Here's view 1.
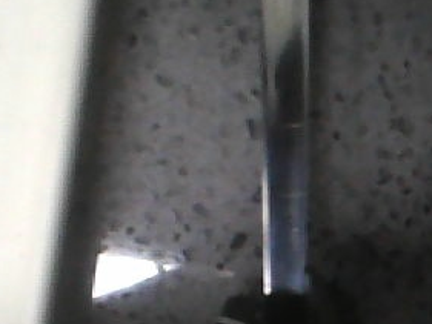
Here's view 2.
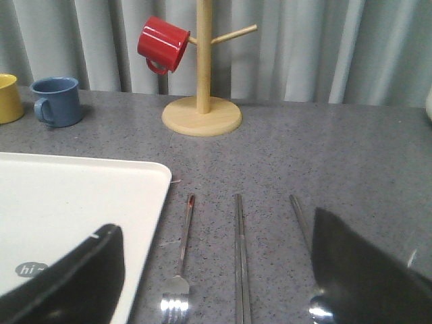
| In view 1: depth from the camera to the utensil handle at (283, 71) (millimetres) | 124 |
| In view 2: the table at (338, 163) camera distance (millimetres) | 507 |
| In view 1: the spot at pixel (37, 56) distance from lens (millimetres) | 127 |
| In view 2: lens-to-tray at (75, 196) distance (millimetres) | 424 |
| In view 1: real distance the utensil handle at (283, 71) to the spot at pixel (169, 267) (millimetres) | 38 |
